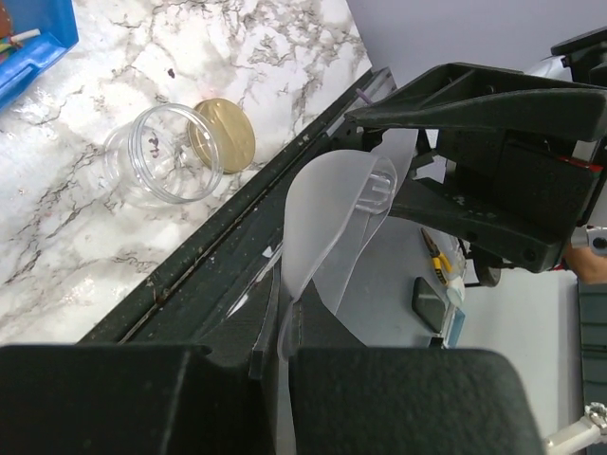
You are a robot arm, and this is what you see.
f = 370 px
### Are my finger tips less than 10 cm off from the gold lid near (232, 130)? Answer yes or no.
no

